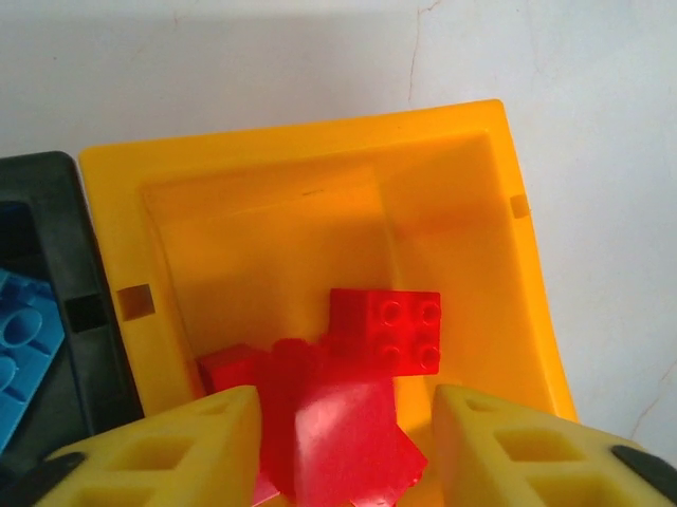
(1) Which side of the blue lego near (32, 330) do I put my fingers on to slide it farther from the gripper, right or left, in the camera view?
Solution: right
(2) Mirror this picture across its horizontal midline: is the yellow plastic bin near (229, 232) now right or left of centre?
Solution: left
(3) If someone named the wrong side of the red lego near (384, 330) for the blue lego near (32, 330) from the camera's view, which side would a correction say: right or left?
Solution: left
